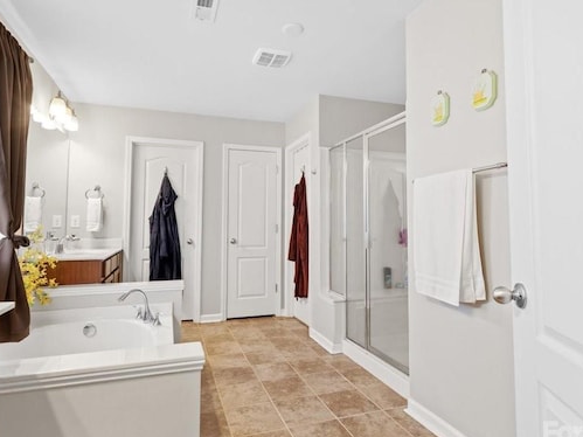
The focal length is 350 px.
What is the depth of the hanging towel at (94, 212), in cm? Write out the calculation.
Opposite edges: (94, 197), (94, 232)
Actual size ≈ 36.0 cm
Size in pixels = 232 - 197 = 35 px
Depth = focal length · actual size / size in pixels = 350 · 36.0 / 35 = 360.0 cm
